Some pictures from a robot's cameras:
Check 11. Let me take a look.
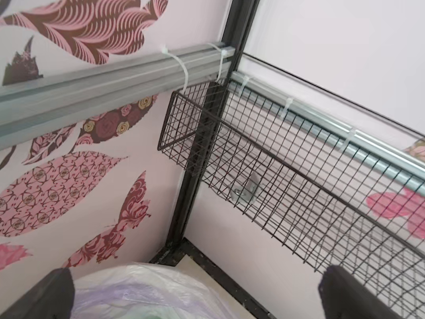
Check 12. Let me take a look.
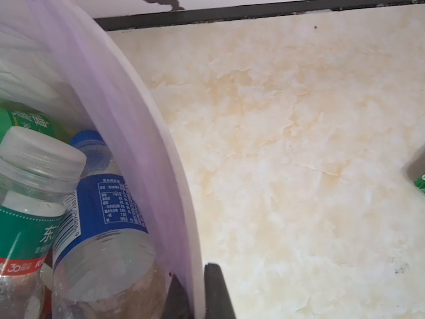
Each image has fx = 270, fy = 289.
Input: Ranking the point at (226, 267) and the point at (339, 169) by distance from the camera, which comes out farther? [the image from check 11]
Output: point at (226, 267)
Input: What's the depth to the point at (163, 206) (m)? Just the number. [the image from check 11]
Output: 0.580
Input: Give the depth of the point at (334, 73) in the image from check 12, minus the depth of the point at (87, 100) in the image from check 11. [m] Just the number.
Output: 0.240
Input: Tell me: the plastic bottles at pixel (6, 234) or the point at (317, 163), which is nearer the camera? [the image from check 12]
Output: plastic bottles at pixel (6, 234)
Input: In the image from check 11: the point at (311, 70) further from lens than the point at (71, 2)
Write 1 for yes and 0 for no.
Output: 1
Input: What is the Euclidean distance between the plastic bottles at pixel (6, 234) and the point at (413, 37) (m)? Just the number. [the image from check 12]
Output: 0.662
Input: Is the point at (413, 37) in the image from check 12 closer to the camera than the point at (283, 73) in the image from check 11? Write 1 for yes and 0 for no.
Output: 0
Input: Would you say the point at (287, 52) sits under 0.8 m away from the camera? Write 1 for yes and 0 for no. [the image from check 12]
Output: 1
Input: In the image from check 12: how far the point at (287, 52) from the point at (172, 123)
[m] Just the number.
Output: 0.231
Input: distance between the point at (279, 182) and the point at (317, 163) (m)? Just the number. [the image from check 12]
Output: 0.070
